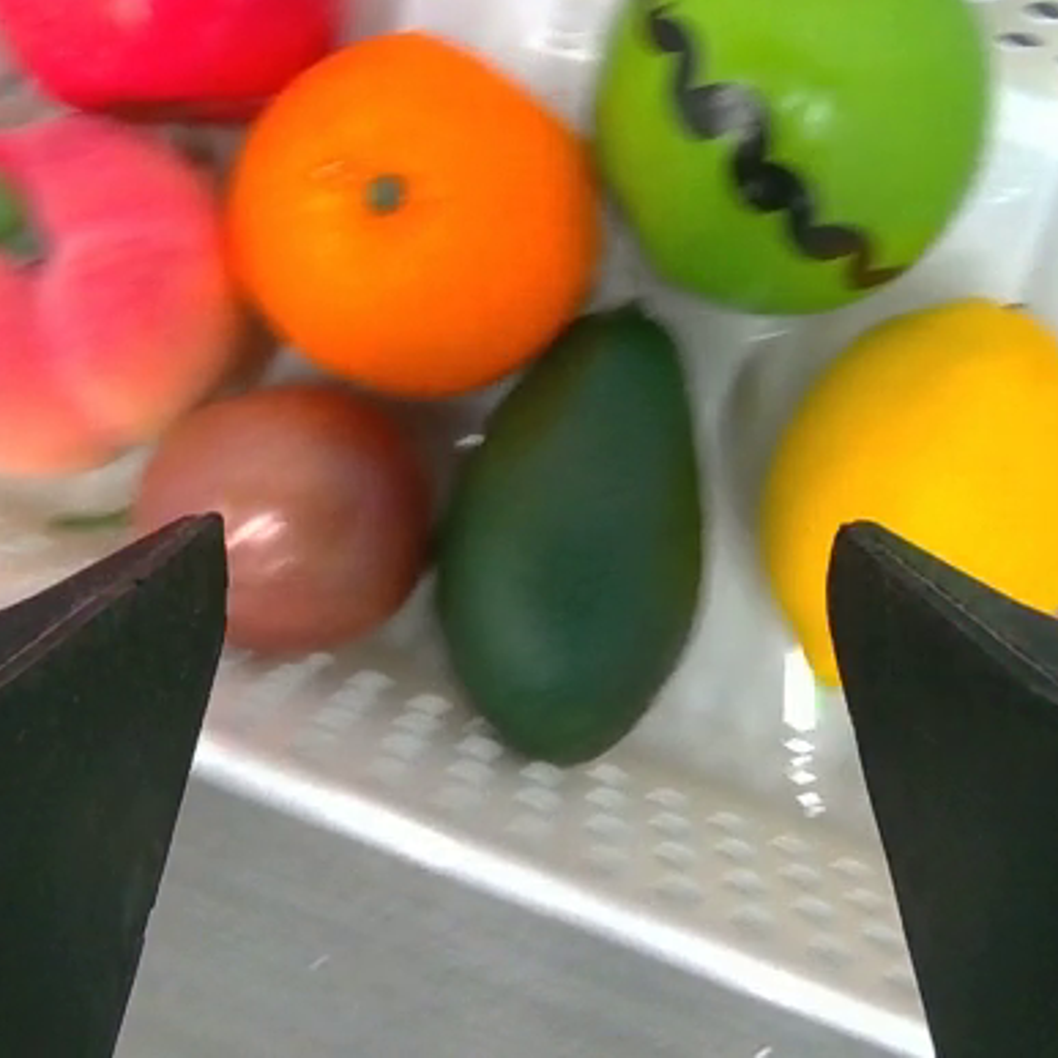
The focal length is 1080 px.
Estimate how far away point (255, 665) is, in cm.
22.9
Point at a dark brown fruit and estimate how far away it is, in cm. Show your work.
Pixel: (285, 545)
Opposite edges: (217, 402), (389, 614)
Size in pixels = sqrt((389 - 217)**2 + (614 - 402)**2) = 273 px
True size ~ 5.7 cm
Depth = focal length * true size / size in pixels = 1080 * 5.7 / 273 = 22.5 cm
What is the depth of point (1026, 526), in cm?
20.5
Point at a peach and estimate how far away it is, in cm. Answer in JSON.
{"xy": [47, 293], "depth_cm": 21.1}
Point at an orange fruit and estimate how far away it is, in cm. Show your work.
Pixel: (411, 211)
Opposite edges: (271, 108), (555, 335)
Size in pixels = sqrt((555 - 271)**2 + (335 - 108)**2) = 364 px
True size ~ 7.2 cm
Depth = focal length * true size / size in pixels = 1080 * 7.2 / 364 = 21.4 cm
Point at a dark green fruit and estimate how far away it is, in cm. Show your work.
Pixel: (575, 526)
Opposite edges: (570, 329), (570, 764)
Size in pixels = 764 - 329 = 435 px
True size ~ 9.0 cm
Depth = focal length * true size / size in pixels = 1080 * 9.0 / 435 = 22.3 cm
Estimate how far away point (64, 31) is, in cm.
21.3
